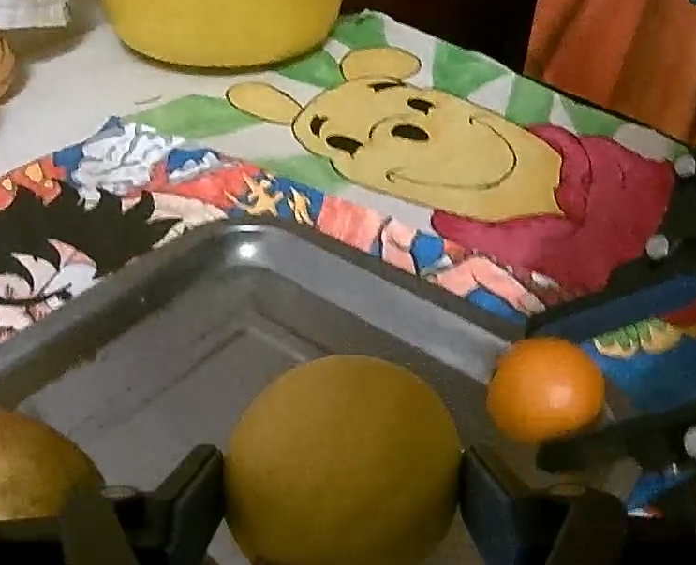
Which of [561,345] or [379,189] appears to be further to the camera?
[379,189]

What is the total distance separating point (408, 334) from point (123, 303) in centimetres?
11.3

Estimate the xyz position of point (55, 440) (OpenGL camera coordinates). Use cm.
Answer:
(-7.7, -4.2, -16.8)

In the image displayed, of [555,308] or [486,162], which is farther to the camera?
[486,162]

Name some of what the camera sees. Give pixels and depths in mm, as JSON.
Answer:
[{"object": "round yellow lemon", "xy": [343, 471], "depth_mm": 140}]

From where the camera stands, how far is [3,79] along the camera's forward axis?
1.292ft

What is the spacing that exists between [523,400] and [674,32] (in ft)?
1.944

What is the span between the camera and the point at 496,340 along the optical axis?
254 millimetres

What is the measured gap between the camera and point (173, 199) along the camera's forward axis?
33.7 centimetres

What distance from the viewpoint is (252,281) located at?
29.2 centimetres

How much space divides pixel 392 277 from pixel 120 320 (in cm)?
11.0

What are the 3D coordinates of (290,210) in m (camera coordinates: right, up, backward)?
(-0.027, 0.033, -0.322)

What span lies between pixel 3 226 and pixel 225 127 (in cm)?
15.0

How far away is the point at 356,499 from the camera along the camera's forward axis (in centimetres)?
13.8

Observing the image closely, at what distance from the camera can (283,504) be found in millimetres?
140

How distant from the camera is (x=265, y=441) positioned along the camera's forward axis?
0.147 meters

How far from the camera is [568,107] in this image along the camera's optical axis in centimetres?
47.4

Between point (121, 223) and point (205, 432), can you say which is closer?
point (205, 432)
